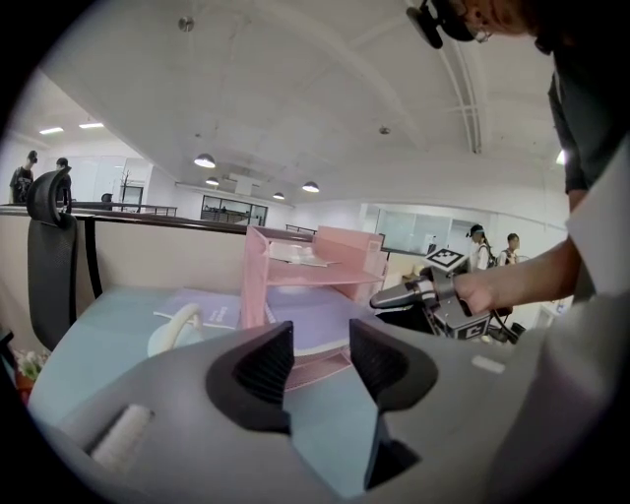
Camera distance of the organizer at pixel (325, 247)? (Unit: feet) Answer in JSON.
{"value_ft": 1.5}
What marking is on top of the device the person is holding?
A black and white square marker
closer to camera: the spot at pixel (251, 212) or the spot at pixel (360, 369)? Answer in JSON.
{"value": "spot at pixel (360, 369)"}
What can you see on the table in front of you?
A pink desk organizer, purple booklets, papers, and a white object with a curved handle
Say how far the spot at pixel (355, 123) is from the organizer at pixel (325, 247). (Unit: feet) Answer in JSON.
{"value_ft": 12.3}
For the log: distance between the spot at pixel (255, 216) and the spot at pixel (263, 153)? (Unit: feet) Answer in JSON.
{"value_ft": 8.9}
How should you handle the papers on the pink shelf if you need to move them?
Grip them gently by the edge so they don't crease or slide off.
